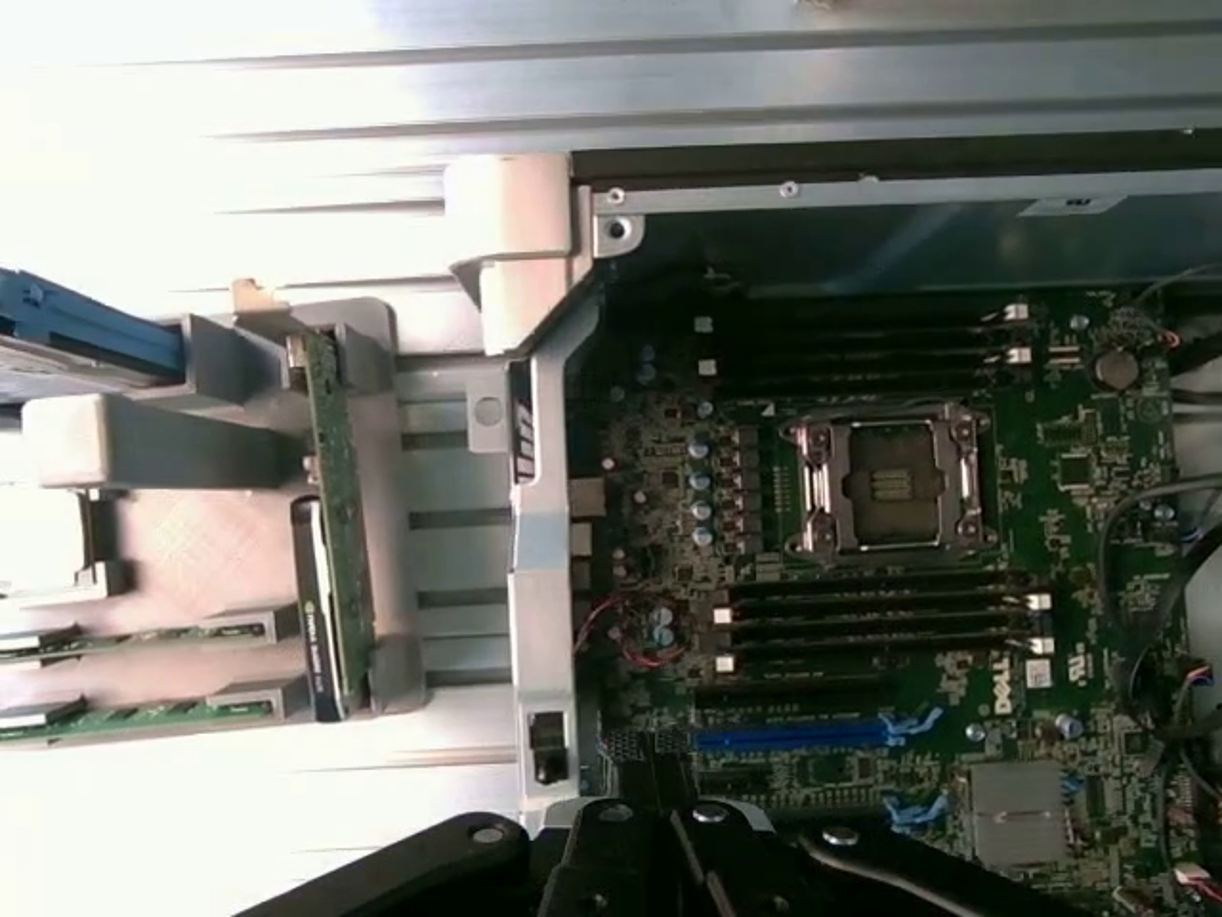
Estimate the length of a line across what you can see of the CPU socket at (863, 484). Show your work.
True size ≈ 8.5 cm
Endpoints: (800, 487), (978, 480)
Apparent size = √((978 - 800)² + (487 - 480)²) = 178 px
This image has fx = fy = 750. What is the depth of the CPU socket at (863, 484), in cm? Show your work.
Depth = focal length × true size / apparent size = 750 × 8.5 / 178 = 35.8 cm
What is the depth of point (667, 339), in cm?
36.0
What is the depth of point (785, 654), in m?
0.356
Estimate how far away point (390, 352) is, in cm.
37.8
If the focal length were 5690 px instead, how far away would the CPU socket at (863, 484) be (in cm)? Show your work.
Depth = focal length × true size / apparent size = 5690 × 8.5 / 178 = 271.7 cm
